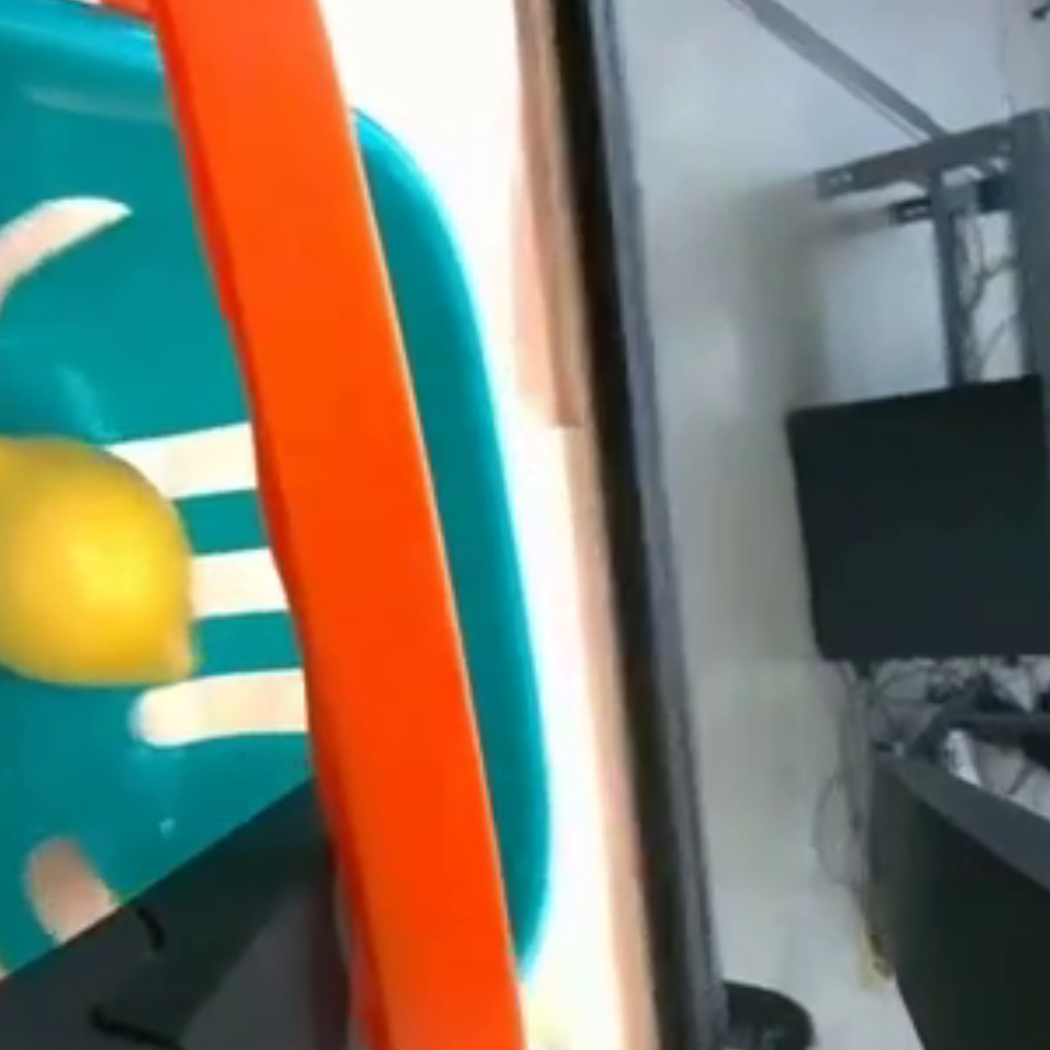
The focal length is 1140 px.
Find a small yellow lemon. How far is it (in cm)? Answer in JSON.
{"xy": [57, 558], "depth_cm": 18.9}
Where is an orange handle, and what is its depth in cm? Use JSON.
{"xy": [355, 582], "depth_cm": 7.9}
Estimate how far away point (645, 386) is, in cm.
40.2
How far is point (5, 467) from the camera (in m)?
0.192
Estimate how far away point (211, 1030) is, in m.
0.063
